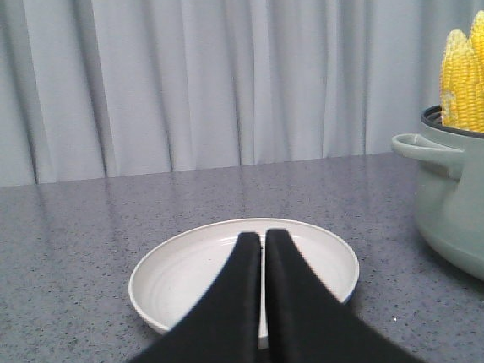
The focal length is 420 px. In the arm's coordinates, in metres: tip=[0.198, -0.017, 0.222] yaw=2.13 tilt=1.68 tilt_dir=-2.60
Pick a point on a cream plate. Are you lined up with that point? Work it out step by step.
Cream plate: pixel (173, 276)
Going straight down, the gripper lands: below the image
Gap right in the image ≈ -0.087 m
Gap up in the image ≈ 0.235 m
Image right, in the arm's axes = (cos(yaw), sin(yaw)) = (cos(2.13), sin(2.13)) = (-0.531, 0.848)
Image up, in the arm's axes = (-sin(yaw), cos(yaw)) = (-0.848, -0.531)
Move = gap right * image right + gap up * image up = -0.087 * (-0.531, 0.848) + 0.235 * (-0.848, -0.531) = (-0.153, -0.199) m
New position = tip + move = (0.198, -0.017) + (-0.153, -0.199) = (0.045, -0.216) m
Distance to move = sqrt((-0.153)^2 + (-0.199)^2) = 0.251 m
Lined up (within 0.02 m)? 0.251 >= 0.02, so no
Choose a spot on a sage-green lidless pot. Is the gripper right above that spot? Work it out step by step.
Sage-green lidless pot: pixel (477, 201)
Going straight down, the gripper lands: below the image
Gap right in the image ≈ 0.164 m
Gap up in the image ≈ 0.190 m
Image right, in the arm's axes = (cos(yaw), sin(yaw)) = (cos(2.13), sin(2.13)) = (-0.531, 0.848)
Image up, in the arm's axes = (-sin(yaw), cos(yaw)) = (-0.848, -0.531)
Move = gap right * image right + gap up * image up = 0.164 * (-0.531, 0.848) + 0.190 * (-0.848, -0.531) = (-0.248, 0.038) m
New position = tip + move = (0.198, -0.017) + (-0.248, 0.038) = (-0.050, 0.021) m
Distance to move = sqrt((-0.248)^2 + 0.038^2) = 0.251 m
Lined up (within 0.02 m)? 0.251 >= 0.02, so no
